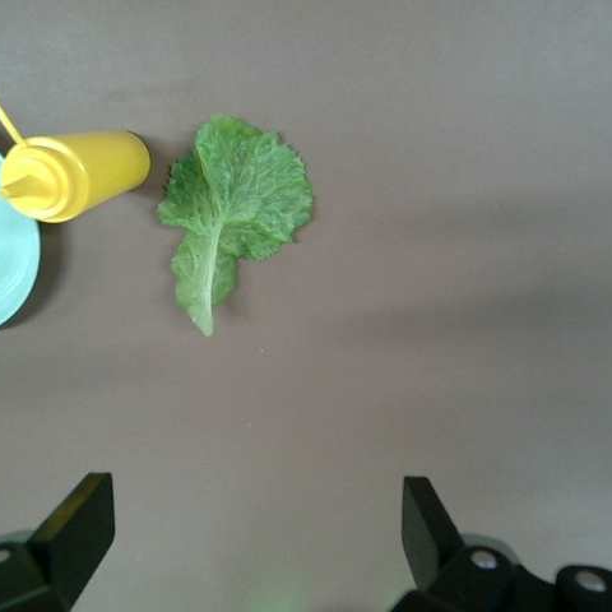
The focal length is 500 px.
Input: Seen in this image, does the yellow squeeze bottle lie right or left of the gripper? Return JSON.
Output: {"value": "left"}
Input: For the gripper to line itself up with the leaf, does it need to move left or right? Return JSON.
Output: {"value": "left"}
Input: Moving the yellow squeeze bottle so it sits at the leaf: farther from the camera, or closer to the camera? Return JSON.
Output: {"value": "farther"}
